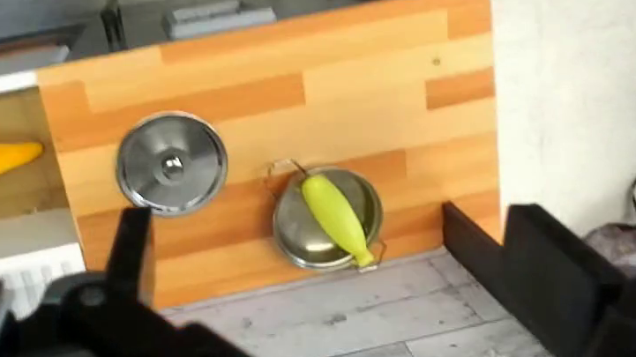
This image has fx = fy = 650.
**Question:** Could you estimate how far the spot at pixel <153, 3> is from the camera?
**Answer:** 1050 mm

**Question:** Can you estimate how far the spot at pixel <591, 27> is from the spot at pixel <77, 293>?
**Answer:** 1299 mm

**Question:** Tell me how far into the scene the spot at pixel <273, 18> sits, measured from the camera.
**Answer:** 594 mm

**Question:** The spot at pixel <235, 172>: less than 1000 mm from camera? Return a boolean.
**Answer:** True

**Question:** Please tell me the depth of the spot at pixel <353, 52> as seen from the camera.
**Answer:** 567 mm

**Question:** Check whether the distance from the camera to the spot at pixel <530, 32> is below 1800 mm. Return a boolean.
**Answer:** True

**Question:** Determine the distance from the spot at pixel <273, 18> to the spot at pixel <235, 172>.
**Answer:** 147 mm

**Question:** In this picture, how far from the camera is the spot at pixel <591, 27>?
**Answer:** 1258 mm

